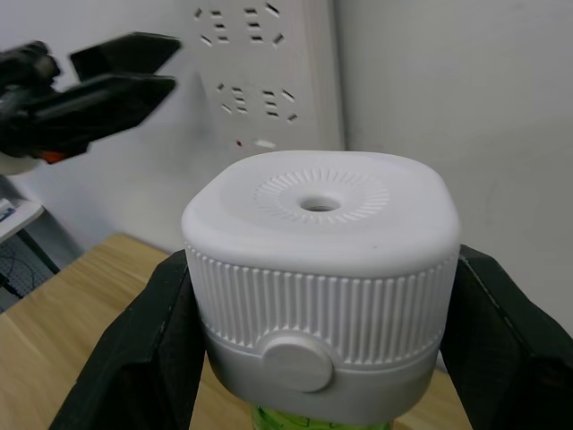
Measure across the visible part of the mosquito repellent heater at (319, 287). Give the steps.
Physical span: about 5.0 cm
Endpoints: (192, 283), (450, 292)
Span in the image = sqrt((450 - 192)^2 + (292 - 283)^2) = 258 px
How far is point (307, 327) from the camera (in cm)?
6.1
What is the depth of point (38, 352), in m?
0.444
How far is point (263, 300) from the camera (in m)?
0.062
